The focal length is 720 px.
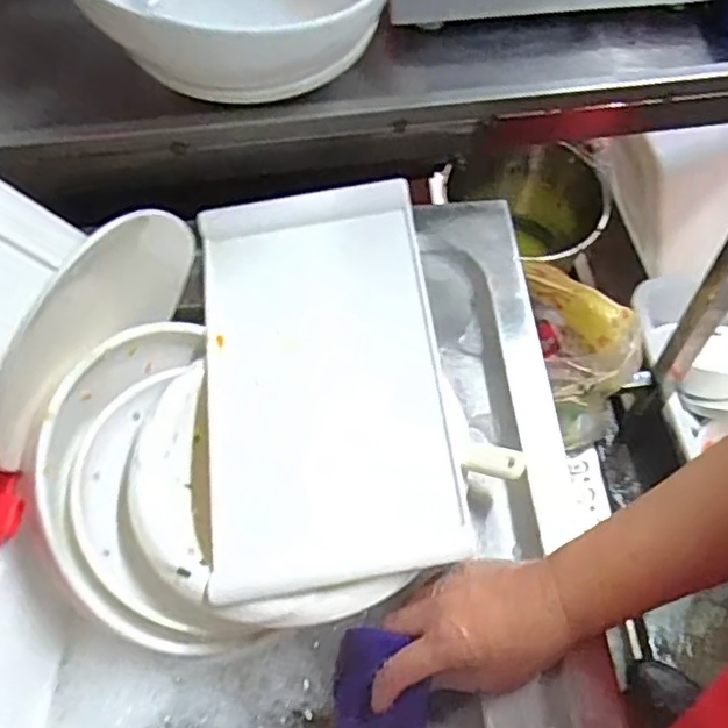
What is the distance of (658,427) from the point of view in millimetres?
1310

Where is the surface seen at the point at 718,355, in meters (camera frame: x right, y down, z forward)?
(0.681, -0.016, 1.318)

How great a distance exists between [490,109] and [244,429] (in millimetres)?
342

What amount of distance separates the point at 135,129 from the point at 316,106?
0.145 metres

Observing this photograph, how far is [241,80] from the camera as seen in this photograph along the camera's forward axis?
0.557 m

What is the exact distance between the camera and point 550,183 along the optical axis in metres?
1.401

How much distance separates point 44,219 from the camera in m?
0.579

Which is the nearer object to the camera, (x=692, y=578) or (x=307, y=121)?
(x=692, y=578)

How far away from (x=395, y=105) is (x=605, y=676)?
0.474 metres

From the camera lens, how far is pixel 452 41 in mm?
673

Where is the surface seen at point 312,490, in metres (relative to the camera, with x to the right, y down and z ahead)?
(-0.036, 0.093, 0.532)

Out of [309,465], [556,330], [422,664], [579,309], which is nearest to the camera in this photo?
[422,664]

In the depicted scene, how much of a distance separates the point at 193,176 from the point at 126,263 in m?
0.119

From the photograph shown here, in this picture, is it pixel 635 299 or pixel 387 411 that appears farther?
pixel 635 299

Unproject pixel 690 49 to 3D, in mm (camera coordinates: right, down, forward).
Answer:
(315, -302, 678)

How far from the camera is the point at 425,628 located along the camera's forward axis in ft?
1.453

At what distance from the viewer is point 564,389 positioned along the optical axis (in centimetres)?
103.8

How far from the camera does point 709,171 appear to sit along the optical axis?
118.6cm

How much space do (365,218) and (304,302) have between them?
0.298ft

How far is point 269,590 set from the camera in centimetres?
47.1

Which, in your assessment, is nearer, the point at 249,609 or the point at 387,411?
the point at 249,609

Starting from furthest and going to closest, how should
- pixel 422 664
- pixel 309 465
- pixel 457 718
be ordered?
pixel 309 465, pixel 457 718, pixel 422 664

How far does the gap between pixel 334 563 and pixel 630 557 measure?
0.193m
